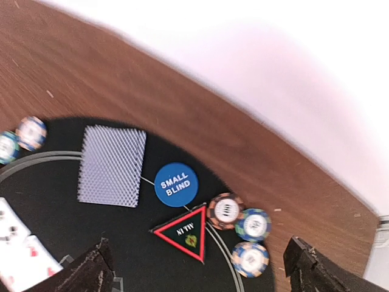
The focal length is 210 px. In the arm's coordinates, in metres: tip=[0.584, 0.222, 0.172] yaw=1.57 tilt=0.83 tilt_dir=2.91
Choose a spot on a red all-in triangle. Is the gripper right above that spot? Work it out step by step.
Red all-in triangle: pixel (187, 230)
Spot straight below the gripper: (173, 239)
Error right in the picture ≈ 0.015 m
Error up in the picture ≈ 0.010 m
Picture right, in the arm's axes = (cos(yaw), sin(yaw)) = (cos(1.57), sin(1.57)) = (0.001, 1.000)
Picture up, in the arm's axes = (-sin(yaw), cos(yaw)) = (-1.000, 0.001)
Move = error right * picture right + error up * picture up = 0.015 * (0.001, 1.000) + 0.010 * (-1.000, 0.001) = (-0.010, 0.015) m
New position = tip + move = (0.584, 0.222) + (-0.010, 0.015) = (0.574, 0.237) m
Distance to move = sqrt((-0.010)^2 + 0.015^2) = 0.018 m
Lined up (within 0.02 m)? 0.018 < 0.02, so yes
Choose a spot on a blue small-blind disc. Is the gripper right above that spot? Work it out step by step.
Blue small-blind disc: pixel (177, 184)
Spot straight below the gripper: (173, 239)
Error right in the picture ≈ 0.003 m
Error up in the picture ≈ 0.061 m
Picture right, in the arm's axes = (cos(yaw), sin(yaw)) = (cos(1.57), sin(1.57)) = (0.001, 1.000)
Picture up, in the arm's axes = (-sin(yaw), cos(yaw)) = (-1.000, 0.001)
Move = error right * picture right + error up * picture up = 0.003 * (0.001, 1.000) + 0.061 * (-1.000, 0.001) = (-0.061, 0.003) m
New position = tip + move = (0.584, 0.222) + (-0.061, 0.003) = (0.523, 0.225) m
Distance to move = sqrt((-0.061)^2 + 0.003^2) = 0.061 m
Lined up (within 0.02 m)? 0.061 >= 0.02, so no
